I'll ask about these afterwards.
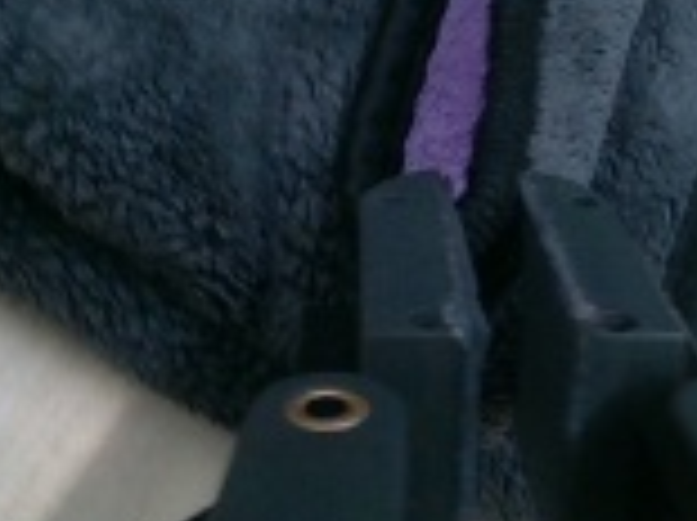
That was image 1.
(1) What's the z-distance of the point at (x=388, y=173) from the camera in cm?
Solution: About 12.4 centimetres.
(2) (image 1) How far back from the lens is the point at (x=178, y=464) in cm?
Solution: Looks like 12.7 centimetres.
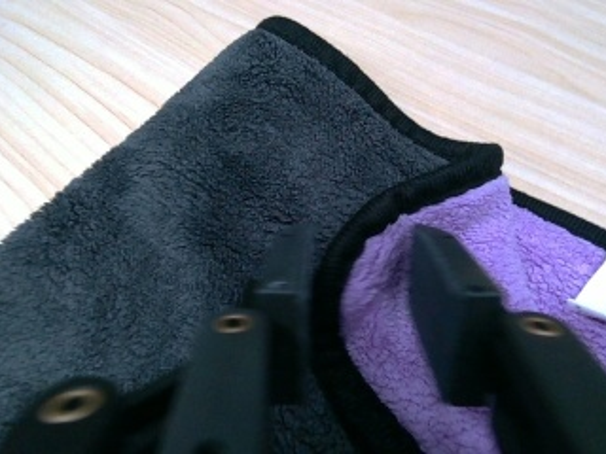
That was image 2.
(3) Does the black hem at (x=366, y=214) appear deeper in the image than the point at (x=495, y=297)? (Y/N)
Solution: Y
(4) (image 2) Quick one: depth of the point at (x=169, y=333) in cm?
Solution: I'd estimate 9.3 centimetres.
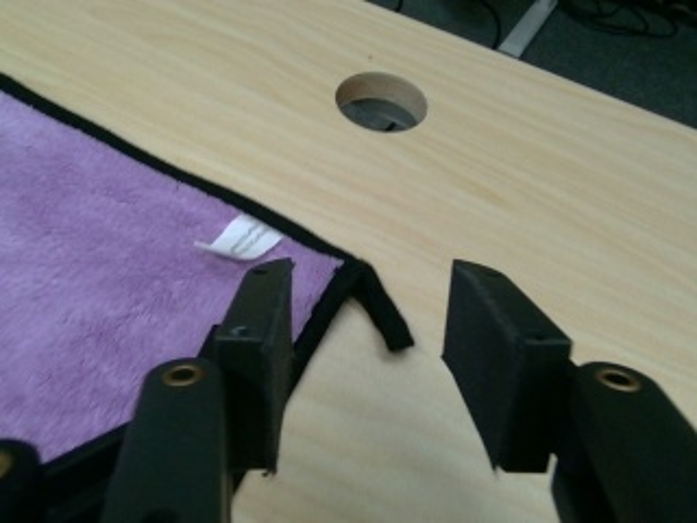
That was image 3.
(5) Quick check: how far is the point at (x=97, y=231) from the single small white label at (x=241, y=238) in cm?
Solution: Just about 5.8 centimetres.
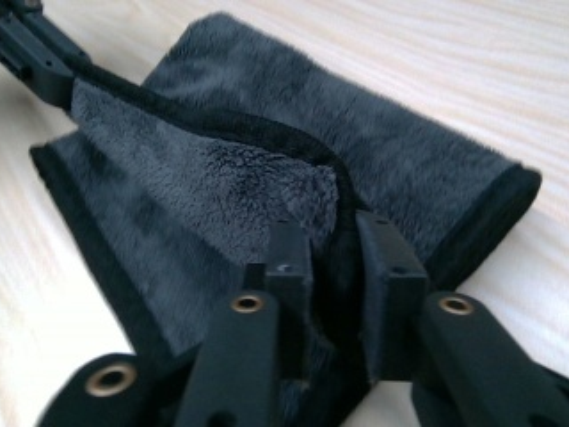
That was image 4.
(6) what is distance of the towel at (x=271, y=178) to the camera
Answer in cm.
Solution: Approximately 10.8 centimetres.
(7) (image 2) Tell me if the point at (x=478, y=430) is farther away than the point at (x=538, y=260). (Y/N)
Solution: N
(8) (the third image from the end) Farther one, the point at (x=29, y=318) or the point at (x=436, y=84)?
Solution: The point at (x=436, y=84) is more distant.
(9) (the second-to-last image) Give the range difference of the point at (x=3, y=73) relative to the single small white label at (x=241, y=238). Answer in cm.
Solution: by 4.7 centimetres
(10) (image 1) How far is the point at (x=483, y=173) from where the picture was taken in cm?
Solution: Roughly 12.4 centimetres.
